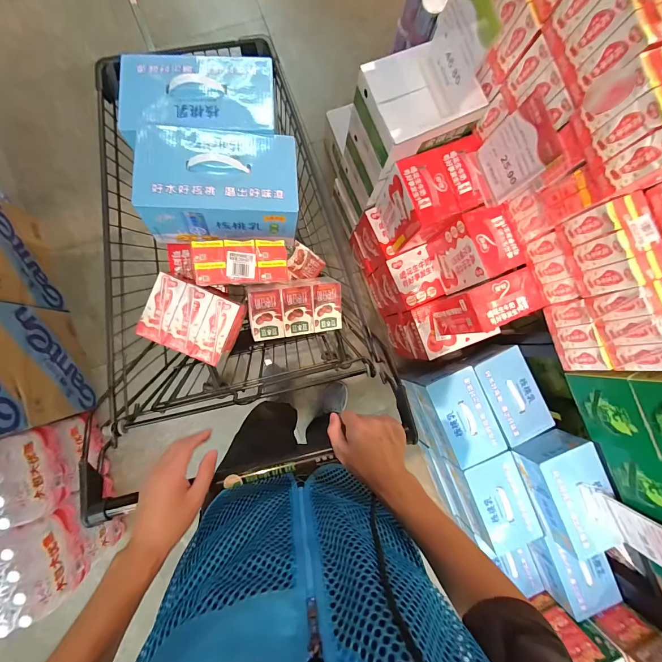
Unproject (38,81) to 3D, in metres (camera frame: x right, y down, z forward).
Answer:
(-1.142, -0.974, 1.284)

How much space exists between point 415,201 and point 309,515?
0.77 metres

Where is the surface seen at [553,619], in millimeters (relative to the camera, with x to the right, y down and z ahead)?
(717, 930, 1058)

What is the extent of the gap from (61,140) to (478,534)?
218.2 centimetres

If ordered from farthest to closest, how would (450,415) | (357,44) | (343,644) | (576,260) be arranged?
(357,44), (450,415), (576,260), (343,644)

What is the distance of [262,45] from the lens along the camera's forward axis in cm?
65.8

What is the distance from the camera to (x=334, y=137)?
1341mm

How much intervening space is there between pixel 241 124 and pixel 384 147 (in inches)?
13.71

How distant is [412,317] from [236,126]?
76.7cm

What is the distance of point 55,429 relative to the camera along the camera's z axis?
1093 mm

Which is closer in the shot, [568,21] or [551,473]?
[568,21]

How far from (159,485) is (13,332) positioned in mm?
1020

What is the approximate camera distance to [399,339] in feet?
4.29

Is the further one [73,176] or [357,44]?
[357,44]

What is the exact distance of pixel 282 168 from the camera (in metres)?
0.62

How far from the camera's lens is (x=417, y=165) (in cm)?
88.2

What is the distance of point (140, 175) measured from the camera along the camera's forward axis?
567mm

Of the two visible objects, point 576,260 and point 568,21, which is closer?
point 568,21

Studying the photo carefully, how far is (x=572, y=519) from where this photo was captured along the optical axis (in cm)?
88.4

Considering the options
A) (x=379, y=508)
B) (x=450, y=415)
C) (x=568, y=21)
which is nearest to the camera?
(x=379, y=508)

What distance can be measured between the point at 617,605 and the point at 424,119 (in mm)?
1524

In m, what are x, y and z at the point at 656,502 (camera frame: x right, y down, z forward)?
(0.748, 0.395, 0.756)

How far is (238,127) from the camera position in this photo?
0.62 m
